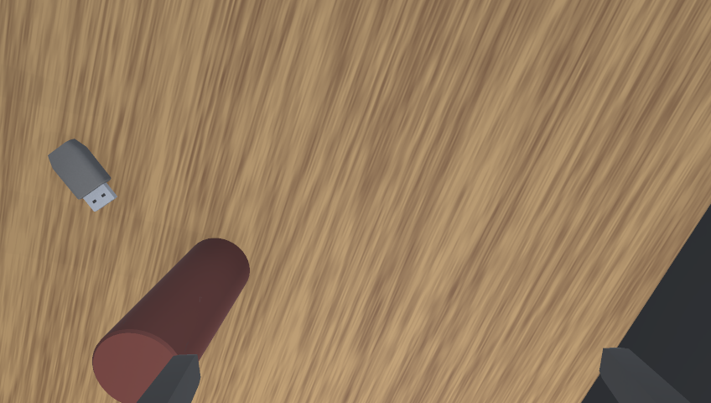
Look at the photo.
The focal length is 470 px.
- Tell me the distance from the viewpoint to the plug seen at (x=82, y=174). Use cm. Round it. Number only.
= 23
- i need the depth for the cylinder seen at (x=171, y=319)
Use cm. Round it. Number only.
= 17
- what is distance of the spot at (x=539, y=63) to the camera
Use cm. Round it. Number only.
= 21
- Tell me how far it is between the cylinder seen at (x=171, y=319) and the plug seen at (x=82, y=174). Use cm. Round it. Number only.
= 10
